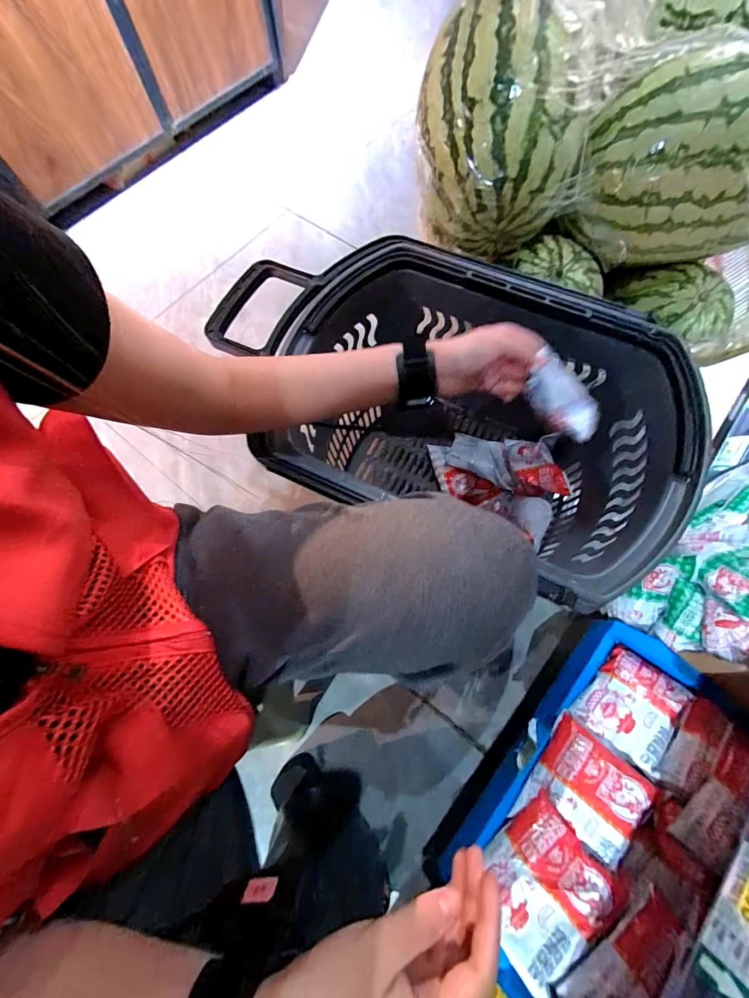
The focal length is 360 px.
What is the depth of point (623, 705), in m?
0.448
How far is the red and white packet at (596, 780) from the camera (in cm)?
42.6
